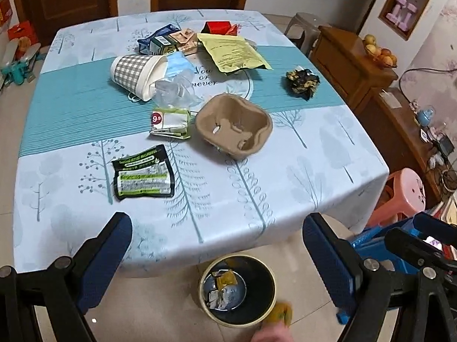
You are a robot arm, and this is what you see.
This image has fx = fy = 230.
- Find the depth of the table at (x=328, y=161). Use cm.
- 36 centimetres
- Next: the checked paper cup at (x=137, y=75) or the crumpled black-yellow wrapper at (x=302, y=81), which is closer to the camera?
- the checked paper cup
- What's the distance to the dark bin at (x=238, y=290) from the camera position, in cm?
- 79 centimetres
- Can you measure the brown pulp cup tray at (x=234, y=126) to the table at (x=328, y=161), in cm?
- 17 centimetres
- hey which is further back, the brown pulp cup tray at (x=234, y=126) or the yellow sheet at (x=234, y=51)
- the yellow sheet
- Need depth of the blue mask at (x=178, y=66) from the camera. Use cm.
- 42 centimetres
